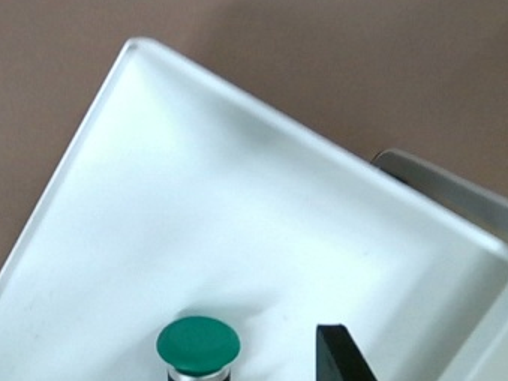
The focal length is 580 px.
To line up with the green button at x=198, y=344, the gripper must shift right.
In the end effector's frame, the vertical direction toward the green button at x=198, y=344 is down.
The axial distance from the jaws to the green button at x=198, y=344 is 4.0 in.
